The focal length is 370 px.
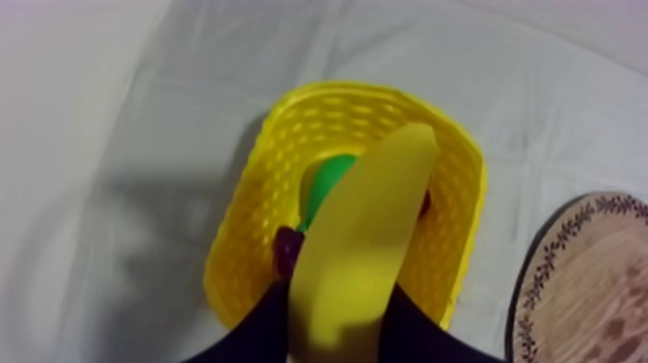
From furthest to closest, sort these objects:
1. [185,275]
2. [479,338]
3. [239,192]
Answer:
[185,275], [479,338], [239,192]

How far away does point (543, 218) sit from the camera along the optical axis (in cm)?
37.8

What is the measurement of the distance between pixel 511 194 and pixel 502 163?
0.038 meters

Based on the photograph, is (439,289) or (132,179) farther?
(132,179)

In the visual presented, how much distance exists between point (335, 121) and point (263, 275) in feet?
0.531

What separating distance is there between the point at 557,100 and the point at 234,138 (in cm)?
41.7

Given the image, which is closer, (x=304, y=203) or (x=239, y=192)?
(x=239, y=192)

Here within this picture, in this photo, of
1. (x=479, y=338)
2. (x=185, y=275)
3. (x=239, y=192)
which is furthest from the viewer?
(x=185, y=275)

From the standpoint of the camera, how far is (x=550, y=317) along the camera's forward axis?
342 mm

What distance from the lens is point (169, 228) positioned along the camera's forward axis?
40.1 cm

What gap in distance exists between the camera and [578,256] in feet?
1.169

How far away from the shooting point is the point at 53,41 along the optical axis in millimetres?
296

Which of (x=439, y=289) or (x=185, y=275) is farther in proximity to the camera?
(x=185, y=275)

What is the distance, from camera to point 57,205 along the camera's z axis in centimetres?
35.9

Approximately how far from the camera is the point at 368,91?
31.8cm

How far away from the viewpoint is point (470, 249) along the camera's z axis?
0.926ft

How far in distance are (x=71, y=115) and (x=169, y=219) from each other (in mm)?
173

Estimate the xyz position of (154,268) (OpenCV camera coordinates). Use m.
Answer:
(-0.194, 0.095, 0.390)

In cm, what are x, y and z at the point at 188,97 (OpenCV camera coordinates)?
(-17.1, -11.2, 44.2)

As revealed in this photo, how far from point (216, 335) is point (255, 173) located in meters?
0.191

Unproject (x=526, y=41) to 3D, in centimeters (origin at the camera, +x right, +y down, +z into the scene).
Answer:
(28.6, -20.2, 44.0)

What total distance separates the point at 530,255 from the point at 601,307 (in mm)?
125

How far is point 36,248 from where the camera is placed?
1.078 ft
